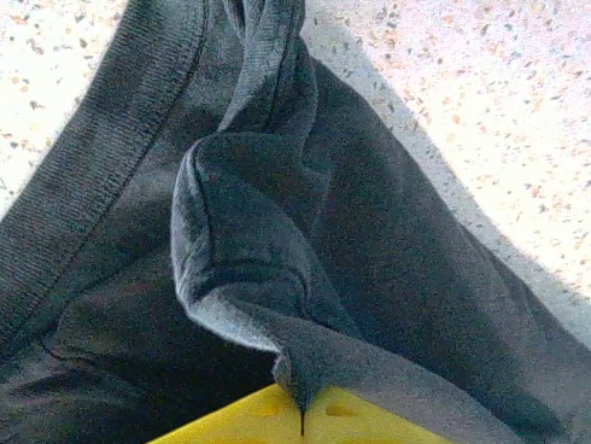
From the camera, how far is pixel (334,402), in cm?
8.0 cm
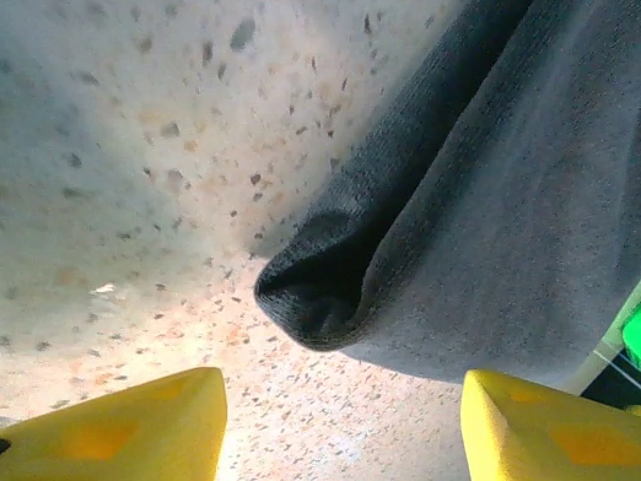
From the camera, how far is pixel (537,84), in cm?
10.8 cm
